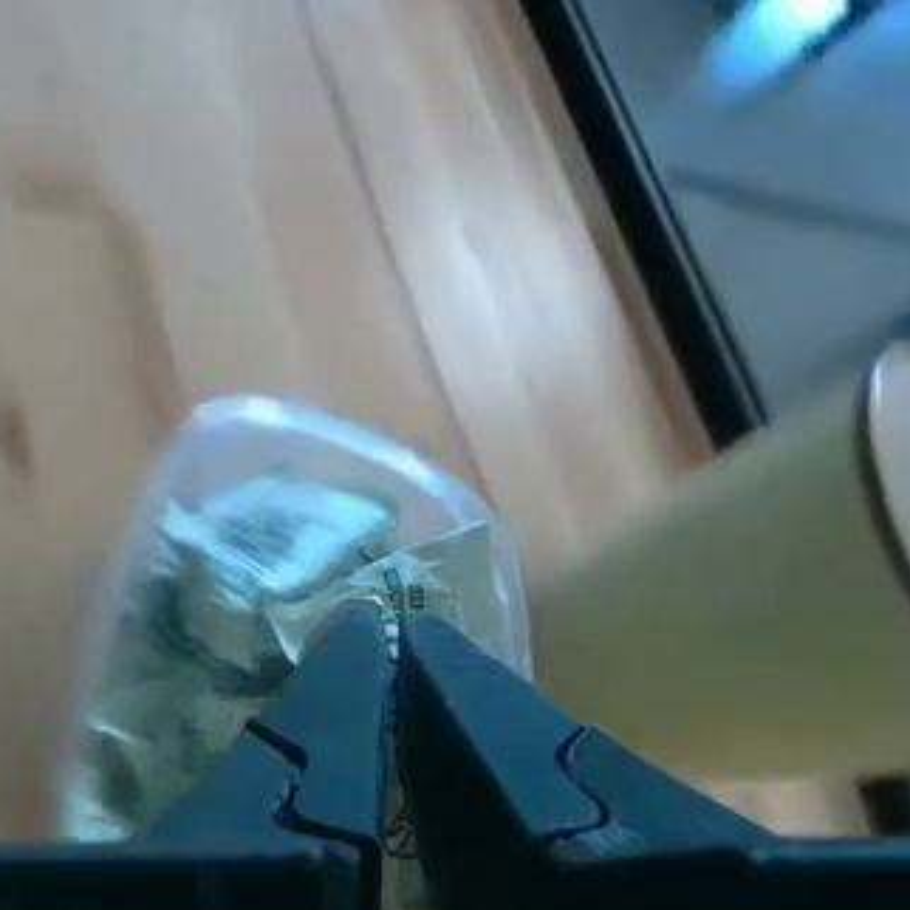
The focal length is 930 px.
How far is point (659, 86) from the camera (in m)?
2.50
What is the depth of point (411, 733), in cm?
9.3
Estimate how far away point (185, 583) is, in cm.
17.9
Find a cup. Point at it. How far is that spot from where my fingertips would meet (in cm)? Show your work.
Where the fingertips would meet: at (410, 660), depth ≈ 10.9 cm
Cup: at (857, 617), depth ≈ 18.9 cm
Ahead = object depth - fingertip depth = 18.9 - 10.9 = 8.0 cm
Right of the fingertips ≈ 10.0 cm
Down from the fingertips ≈ 0.5 cm
Straight-line distance = √(ahead² + right² + down²) = √(8.0² + 10.0² + 0.5²) = 12.8 cm
